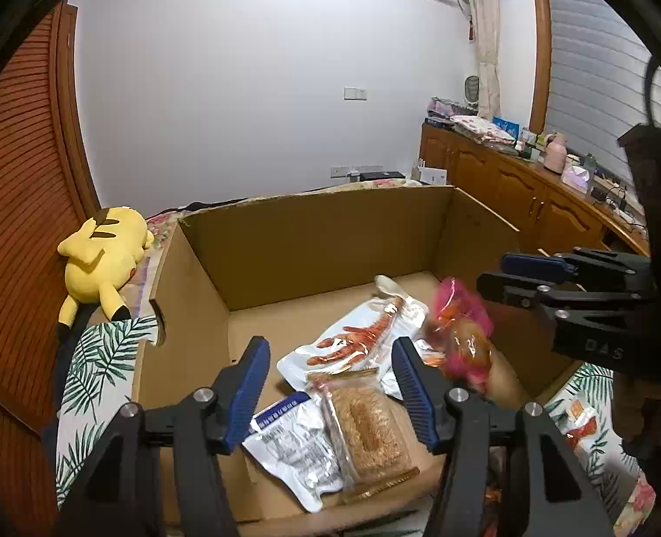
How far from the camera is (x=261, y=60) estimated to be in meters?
1.270

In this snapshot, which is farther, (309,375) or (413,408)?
(309,375)

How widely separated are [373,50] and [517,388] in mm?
2029

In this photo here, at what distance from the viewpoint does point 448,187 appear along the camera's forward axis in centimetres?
28.3

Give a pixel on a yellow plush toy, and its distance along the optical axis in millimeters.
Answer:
(102, 257), 566 millimeters

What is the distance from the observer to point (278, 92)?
1.446 metres

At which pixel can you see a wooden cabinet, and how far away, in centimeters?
[530,192], 109.7 centimeters

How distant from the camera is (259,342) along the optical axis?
0.110 metres

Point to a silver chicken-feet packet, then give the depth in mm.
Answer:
(359, 337), 245 mm

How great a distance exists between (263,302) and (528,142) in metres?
1.864

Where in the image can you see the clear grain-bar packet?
(369, 432)

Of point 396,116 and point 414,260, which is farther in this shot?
point 396,116

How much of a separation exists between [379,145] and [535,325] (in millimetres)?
1982

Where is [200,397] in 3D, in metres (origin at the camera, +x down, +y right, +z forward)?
(0.040, -0.041, 0.070)

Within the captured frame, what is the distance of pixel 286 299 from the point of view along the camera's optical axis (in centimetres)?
30.4

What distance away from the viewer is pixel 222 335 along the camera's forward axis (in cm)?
24.2

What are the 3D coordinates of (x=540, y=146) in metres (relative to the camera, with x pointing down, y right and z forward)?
(-0.778, 1.322, 1.174)

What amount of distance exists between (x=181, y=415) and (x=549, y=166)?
1.773 meters

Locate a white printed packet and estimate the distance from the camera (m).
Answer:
(290, 445), 0.164 m

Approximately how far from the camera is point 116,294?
0.552 metres

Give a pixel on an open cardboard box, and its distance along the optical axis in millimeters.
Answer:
[316,244], 275 millimeters

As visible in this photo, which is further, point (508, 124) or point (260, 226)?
point (508, 124)

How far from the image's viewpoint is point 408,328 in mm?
259
